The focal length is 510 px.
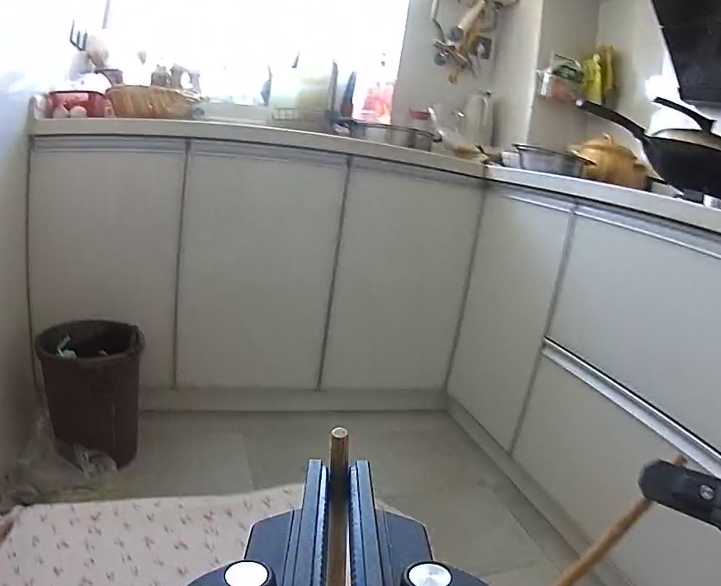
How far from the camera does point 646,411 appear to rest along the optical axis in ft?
2.717

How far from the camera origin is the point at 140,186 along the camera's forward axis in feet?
3.733

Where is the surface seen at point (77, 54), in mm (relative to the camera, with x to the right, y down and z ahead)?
(-876, -789, 1311)

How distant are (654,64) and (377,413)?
150.0 centimetres

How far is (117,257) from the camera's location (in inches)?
45.85

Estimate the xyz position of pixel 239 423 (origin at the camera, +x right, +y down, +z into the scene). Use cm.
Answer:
(-33.6, 36.0, 135.5)

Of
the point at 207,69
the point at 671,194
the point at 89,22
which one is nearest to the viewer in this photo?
the point at 671,194

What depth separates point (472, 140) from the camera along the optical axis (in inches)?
69.81

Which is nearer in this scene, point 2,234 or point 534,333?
point 2,234

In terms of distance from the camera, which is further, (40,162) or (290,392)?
(290,392)

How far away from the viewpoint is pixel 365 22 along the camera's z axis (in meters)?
1.791

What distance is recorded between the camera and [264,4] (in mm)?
1683

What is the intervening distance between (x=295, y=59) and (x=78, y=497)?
4.370 ft

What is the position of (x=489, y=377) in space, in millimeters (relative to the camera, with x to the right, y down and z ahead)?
(355, 226, 1351)

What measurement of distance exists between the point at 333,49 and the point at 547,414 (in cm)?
130.8

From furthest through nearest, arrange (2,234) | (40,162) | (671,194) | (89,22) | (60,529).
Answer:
(89,22), (671,194), (40,162), (2,234), (60,529)

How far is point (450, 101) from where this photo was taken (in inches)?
72.86

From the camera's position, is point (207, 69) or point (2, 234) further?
point (207, 69)

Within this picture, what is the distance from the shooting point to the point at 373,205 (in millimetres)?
1334

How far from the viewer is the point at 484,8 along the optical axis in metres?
1.738

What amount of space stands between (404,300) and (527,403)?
0.454m

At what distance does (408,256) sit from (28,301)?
1.031m

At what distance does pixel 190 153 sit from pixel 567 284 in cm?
92.9
